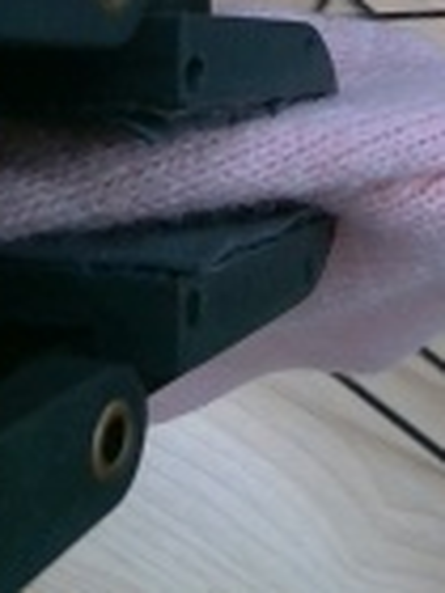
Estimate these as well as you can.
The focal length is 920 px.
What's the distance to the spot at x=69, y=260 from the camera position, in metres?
0.089 m
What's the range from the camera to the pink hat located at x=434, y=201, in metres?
0.110 m
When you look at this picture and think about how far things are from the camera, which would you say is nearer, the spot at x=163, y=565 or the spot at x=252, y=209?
the spot at x=252, y=209
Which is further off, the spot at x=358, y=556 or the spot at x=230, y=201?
the spot at x=358, y=556
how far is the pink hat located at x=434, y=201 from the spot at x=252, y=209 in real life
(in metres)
0.023 m
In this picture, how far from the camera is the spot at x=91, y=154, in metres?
0.093 m
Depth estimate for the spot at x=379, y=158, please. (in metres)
0.105 m
